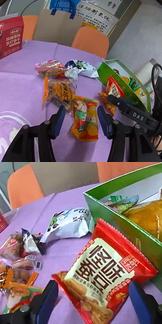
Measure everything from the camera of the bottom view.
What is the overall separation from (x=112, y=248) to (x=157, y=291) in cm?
7.1

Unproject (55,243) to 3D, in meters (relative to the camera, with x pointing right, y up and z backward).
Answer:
(-0.045, 0.000, -0.233)

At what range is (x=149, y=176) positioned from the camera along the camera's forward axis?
203 mm

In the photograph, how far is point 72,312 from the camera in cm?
13.6

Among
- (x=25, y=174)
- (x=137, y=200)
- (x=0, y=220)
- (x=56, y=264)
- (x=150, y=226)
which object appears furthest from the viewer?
(x=25, y=174)

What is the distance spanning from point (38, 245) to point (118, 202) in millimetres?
143

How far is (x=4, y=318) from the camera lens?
6.6 cm

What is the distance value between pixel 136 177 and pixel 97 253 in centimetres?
16.5

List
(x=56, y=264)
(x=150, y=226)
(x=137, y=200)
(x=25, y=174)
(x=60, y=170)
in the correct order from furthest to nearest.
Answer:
1. (x=25, y=174)
2. (x=60, y=170)
3. (x=56, y=264)
4. (x=137, y=200)
5. (x=150, y=226)

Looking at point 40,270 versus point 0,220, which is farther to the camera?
point 0,220

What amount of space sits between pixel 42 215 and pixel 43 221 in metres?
0.031

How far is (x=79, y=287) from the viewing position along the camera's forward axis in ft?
0.399

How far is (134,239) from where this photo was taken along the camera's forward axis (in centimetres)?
11.3

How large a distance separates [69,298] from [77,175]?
0.710 metres

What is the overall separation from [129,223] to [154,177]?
19.2 cm

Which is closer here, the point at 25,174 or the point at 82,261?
the point at 82,261

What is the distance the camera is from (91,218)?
0.218 metres

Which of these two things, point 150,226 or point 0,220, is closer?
point 150,226

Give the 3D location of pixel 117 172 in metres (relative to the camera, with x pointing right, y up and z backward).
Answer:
(0.163, 0.332, -0.520)

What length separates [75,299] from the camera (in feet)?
0.415

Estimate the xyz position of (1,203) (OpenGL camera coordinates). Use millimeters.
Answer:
(-962, 483, -1299)

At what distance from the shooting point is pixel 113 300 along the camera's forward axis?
11.2 cm

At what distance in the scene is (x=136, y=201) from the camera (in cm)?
15.9
